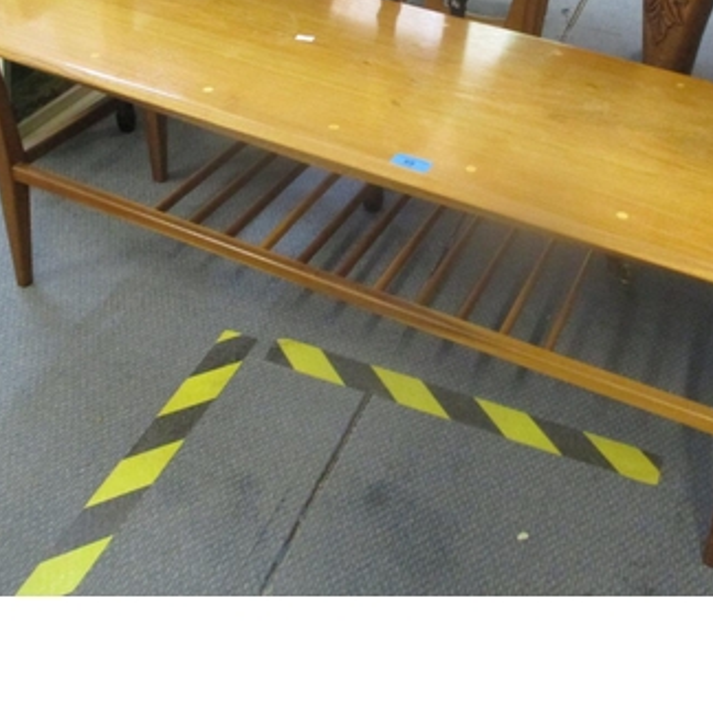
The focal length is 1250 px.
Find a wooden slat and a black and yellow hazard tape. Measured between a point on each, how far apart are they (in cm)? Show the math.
Wooden slat: at (392, 304), depth ≈ 153.3 cm
Black and yellow hazard tape: at (467, 410), depth ≈ 168.3 cm
Difference in the image plane ≈ 18.5 cm
Depth difference = 168.3 − 153.3 = 15.0 cm
Distance = √(difference in the image plane² + depth difference²) = √(18.5² + 15.0²) = 23.8 cm
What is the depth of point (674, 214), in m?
1.31
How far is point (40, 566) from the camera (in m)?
1.45
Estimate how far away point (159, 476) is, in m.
1.55
